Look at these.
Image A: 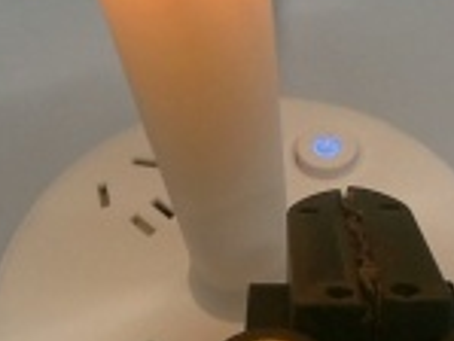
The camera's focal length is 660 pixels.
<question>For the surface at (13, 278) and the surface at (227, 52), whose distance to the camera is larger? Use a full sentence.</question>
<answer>Ranking the surface at (13, 278) and the surface at (227, 52) by depth, the farther comes out as the surface at (13, 278).</answer>
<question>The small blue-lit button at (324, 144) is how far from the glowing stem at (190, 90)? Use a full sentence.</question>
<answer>A straight line from the glowing stem at (190, 90) to the small blue-lit button at (324, 144) would be 0.078 m long.</answer>
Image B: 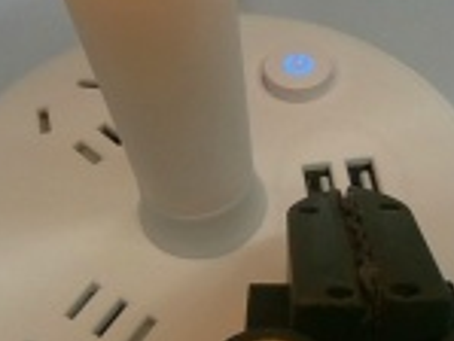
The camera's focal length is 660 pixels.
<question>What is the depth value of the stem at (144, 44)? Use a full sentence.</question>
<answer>From the viewpoint of this photo, the stem at (144, 44) is 0.085 m away.</answer>
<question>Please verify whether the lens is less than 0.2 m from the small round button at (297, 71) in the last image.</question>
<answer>Yep.</answer>
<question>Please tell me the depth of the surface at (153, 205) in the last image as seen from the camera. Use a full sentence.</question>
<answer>Looking through the camera, the surface at (153, 205) in the last image is about 0.117 m away.</answer>
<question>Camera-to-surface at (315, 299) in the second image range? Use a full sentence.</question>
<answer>The surface at (315, 299) in the second image is at a depth of 0.075 m.</answer>
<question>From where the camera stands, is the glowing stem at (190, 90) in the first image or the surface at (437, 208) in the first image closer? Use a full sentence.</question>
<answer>Out of the glowing stem at (190, 90) in the first image and the surface at (437, 208) in the first image, closest to the camera is the glowing stem at (190, 90) in the first image.</answer>
